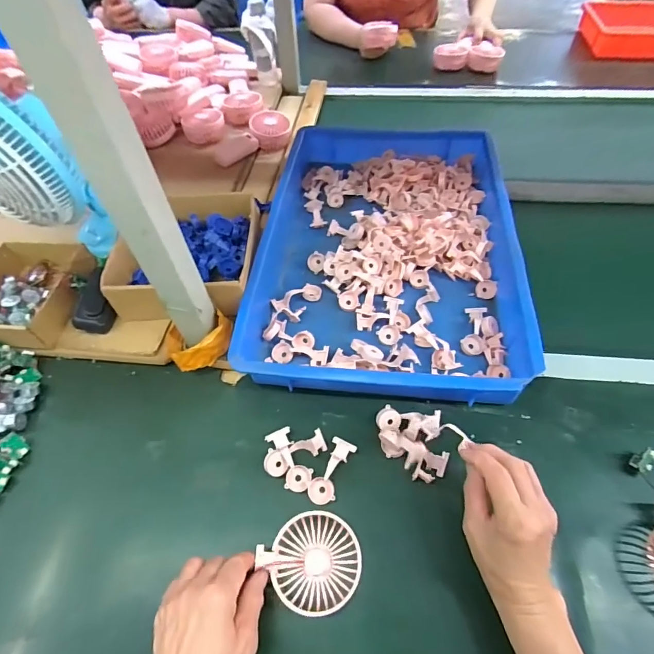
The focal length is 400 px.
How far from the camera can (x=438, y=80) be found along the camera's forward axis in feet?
3.473

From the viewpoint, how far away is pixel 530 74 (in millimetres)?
1230

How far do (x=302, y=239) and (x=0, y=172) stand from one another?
0.402 m

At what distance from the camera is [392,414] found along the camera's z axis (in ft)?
1.584

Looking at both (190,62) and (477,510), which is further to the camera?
(190,62)

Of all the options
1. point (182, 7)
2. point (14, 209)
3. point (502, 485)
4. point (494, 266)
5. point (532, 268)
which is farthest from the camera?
point (532, 268)

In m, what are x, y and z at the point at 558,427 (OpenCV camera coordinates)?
(0.262, 0.113, 0.453)

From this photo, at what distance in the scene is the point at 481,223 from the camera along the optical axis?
0.650 m

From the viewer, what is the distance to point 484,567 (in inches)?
14.38

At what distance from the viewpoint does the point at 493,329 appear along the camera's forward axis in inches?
21.46

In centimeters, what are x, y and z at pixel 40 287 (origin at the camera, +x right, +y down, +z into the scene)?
(-43.1, -5.9, 60.5)

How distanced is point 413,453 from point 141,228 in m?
0.364

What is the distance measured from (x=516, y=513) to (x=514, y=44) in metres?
1.368

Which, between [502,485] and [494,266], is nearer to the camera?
[502,485]

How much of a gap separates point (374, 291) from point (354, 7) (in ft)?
3.355

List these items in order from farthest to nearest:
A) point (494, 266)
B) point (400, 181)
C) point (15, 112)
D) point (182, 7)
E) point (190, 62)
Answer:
point (182, 7) → point (190, 62) → point (400, 181) → point (494, 266) → point (15, 112)

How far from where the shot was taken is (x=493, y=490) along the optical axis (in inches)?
14.04

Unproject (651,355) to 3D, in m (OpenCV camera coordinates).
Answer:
(1.045, 0.090, 1.292)

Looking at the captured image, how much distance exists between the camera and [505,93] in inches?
38.41

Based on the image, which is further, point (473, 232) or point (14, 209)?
point (473, 232)

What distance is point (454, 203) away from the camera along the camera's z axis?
69.3 centimetres

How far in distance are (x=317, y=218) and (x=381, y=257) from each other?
0.161 metres

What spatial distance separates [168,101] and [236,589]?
87.6cm
